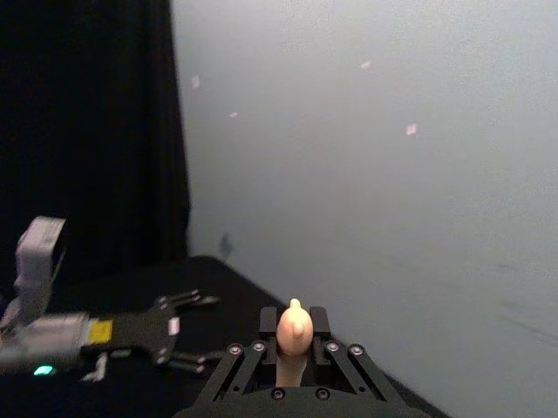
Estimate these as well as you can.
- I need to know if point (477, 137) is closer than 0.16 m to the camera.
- No
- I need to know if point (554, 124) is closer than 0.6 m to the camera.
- Yes
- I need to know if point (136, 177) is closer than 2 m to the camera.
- Yes
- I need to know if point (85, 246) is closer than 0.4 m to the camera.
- No
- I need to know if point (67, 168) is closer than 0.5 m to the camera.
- No
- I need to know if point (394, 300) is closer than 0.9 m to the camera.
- Yes
